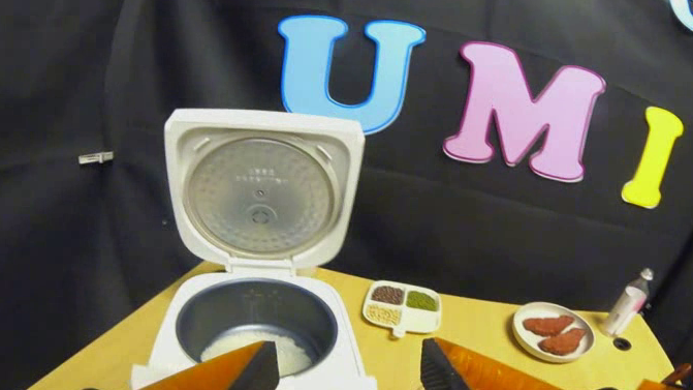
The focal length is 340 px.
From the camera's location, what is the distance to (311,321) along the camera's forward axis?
0.418 metres

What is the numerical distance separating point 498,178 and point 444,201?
0.132m

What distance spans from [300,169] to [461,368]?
32.0 centimetres

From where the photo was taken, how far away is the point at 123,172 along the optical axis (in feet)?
2.463

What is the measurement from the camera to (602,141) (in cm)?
57.5

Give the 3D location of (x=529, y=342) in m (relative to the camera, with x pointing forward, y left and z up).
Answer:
(0.495, -0.344, -0.314)

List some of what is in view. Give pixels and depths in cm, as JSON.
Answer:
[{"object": "open white rice cooker", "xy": [261, 313], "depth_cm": 45.6}]

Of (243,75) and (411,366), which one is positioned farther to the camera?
(243,75)

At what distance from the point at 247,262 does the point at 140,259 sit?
60.4 cm

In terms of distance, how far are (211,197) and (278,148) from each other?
115 millimetres

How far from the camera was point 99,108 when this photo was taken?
2.153ft

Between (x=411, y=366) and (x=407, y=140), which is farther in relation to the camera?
(x=407, y=140)

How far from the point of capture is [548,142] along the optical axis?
60.8cm

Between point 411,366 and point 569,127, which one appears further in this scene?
point 569,127

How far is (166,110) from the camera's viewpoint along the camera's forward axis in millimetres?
723

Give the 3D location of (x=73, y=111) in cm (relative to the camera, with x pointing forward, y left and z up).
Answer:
(58.4, 67.3, 23.7)

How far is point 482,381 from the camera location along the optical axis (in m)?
0.097

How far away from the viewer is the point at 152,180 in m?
0.775
